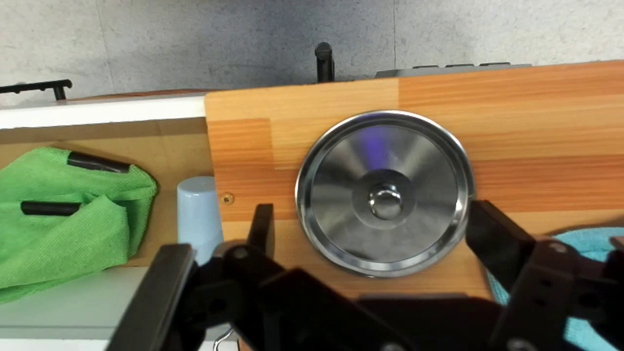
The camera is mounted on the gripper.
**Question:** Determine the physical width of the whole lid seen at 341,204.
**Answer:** 10 cm

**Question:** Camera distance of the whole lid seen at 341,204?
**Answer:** 20 cm

